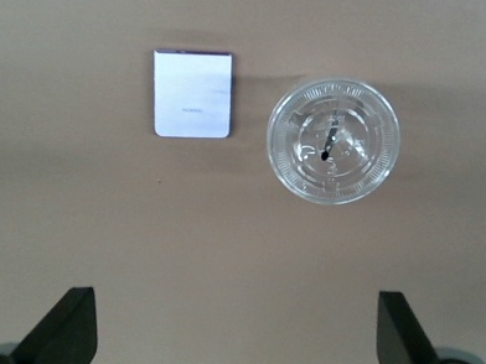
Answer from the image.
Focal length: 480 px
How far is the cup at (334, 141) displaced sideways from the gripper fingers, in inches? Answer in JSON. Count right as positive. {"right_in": 2}
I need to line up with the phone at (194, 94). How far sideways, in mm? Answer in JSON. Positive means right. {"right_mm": -66}
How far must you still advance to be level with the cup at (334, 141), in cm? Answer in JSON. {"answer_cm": 20}
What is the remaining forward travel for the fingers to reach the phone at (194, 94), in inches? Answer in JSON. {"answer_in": 13}
